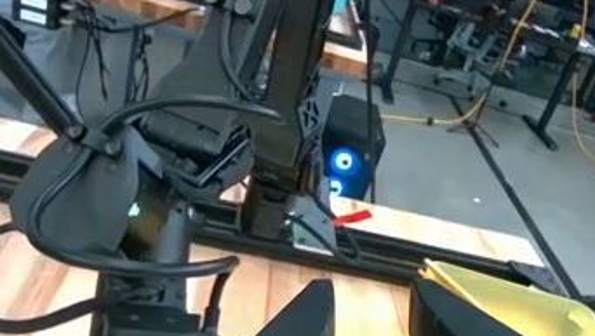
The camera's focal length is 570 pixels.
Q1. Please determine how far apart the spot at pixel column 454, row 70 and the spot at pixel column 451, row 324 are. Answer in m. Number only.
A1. 4.965

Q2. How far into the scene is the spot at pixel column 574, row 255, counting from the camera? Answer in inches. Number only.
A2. 110.6

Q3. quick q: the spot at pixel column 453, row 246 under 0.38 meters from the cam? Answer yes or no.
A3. No

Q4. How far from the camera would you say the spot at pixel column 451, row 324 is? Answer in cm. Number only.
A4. 8.1

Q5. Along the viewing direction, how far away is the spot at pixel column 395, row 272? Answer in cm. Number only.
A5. 64.6

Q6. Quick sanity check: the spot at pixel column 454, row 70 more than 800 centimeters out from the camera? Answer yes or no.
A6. No

